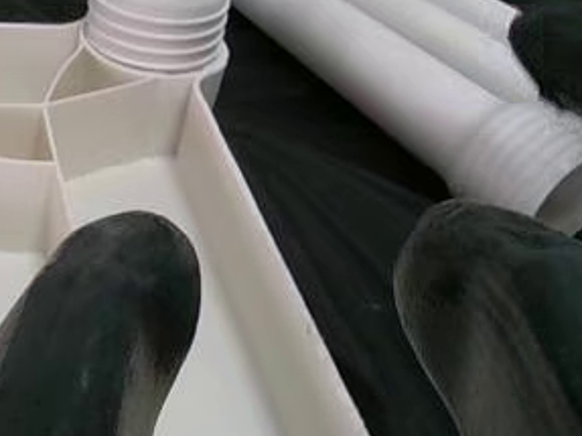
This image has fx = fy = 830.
Prompt: Compute the norm of the vector from point (94, 69) to point (368, 98). I need it in meters. Leave out the unit.
Response: 0.117

Prompt: Quick one: point (335, 394) nearer the lens than point (368, 98)? Answer yes or no.
Response: yes

Prompt: Between point (175, 67) and point (45, 325), which is nearer the lens?
Response: point (45, 325)

Prompt: How far is point (138, 317) from point (335, 394)? I need it in meters. Leave out the unit.
Response: 0.116

Prompt: Along the viewing direction, how far away is point (98, 361)? I need it in meters. Leave out the unit.
Response: 0.067

